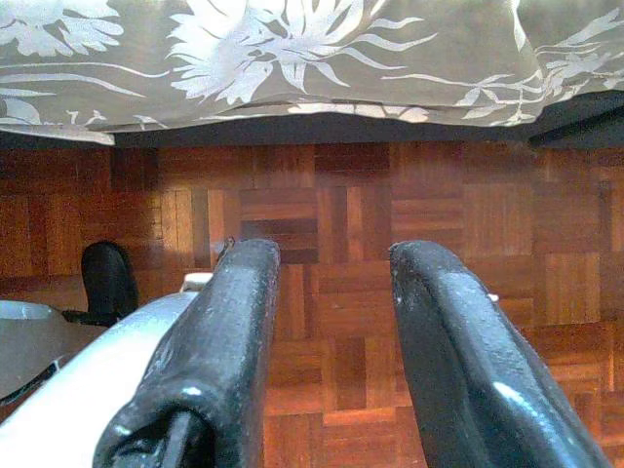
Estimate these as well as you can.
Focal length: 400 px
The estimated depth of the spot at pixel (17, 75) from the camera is 31.1 centimetres.
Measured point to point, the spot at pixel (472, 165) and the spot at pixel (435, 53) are 47.1 centimetres apart.
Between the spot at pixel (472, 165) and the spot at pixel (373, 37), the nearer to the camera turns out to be the spot at pixel (373, 37).
